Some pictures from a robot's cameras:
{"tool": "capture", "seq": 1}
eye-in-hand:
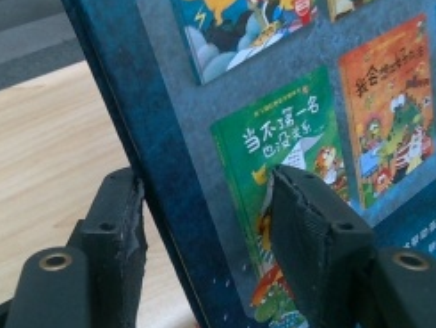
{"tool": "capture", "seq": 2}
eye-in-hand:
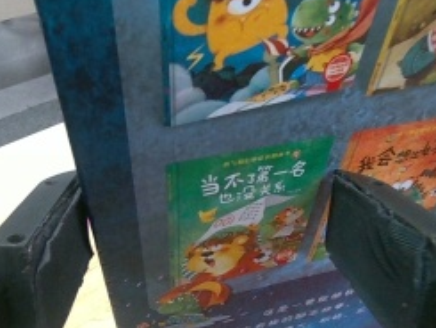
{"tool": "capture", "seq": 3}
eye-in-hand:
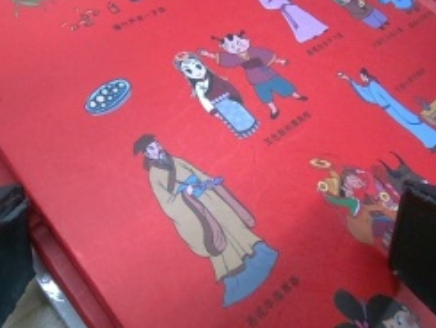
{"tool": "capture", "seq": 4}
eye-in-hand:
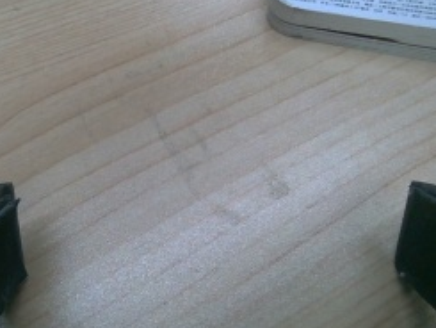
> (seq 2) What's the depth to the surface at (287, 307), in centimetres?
14.2cm.
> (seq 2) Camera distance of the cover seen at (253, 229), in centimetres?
9.9cm.
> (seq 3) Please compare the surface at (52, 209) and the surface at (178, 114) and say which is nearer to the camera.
The surface at (52, 209).
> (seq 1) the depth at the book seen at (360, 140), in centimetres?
13.0cm.
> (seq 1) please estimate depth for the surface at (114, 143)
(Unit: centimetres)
34.7cm.
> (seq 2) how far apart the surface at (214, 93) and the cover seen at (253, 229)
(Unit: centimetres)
4.0cm.
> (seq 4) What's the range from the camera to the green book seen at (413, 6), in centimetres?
13.0cm.
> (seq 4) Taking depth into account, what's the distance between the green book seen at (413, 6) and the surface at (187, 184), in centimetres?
9.1cm.
